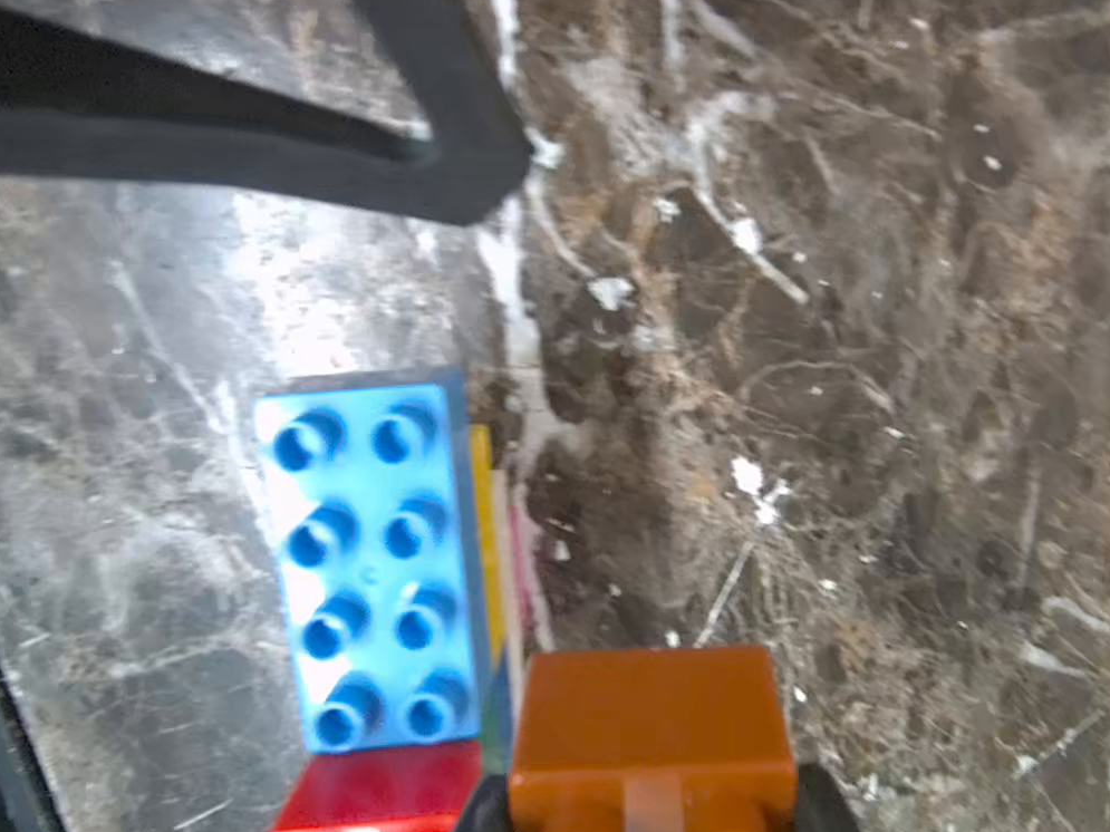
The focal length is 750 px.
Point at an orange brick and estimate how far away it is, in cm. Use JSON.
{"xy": [652, 786], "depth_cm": 8.2}
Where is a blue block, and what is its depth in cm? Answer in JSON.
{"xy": [369, 489], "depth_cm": 13.1}
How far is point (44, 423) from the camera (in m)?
0.201
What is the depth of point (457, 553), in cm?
13.5
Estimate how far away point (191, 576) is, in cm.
21.1
